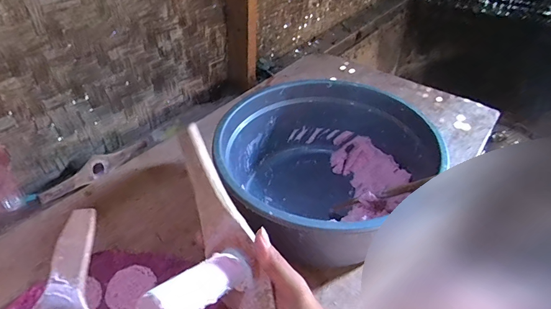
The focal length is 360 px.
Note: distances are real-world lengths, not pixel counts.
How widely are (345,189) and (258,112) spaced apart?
0.26 metres

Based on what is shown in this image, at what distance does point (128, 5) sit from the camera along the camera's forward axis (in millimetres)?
887

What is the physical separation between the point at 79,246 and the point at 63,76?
2.205 feet

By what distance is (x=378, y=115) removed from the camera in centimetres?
78.9

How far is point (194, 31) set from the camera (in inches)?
42.44

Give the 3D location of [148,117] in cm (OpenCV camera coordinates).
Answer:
(-38.2, -11.1, 108.4)

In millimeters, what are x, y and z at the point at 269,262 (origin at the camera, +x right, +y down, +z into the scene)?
(-5, 93, 309)

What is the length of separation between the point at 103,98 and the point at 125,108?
0.07 metres

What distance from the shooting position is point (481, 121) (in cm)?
99.2

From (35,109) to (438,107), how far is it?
3.440 feet

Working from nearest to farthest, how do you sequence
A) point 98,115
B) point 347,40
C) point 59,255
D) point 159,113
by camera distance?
1. point 59,255
2. point 98,115
3. point 159,113
4. point 347,40

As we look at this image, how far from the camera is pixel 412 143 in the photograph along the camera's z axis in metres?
0.74

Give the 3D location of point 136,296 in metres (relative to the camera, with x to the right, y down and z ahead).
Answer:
(-0.228, 0.234, 0.593)

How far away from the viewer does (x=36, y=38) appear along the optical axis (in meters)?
0.76

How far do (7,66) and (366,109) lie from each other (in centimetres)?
76.1

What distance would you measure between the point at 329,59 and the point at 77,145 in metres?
0.81

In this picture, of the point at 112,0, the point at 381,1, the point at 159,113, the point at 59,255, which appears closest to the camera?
the point at 59,255

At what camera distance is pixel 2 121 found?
0.79 meters

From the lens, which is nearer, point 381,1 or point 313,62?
point 313,62

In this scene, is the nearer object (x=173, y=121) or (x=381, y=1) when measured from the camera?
(x=173, y=121)

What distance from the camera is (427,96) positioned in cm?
107.8

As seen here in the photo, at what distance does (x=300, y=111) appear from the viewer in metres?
0.84
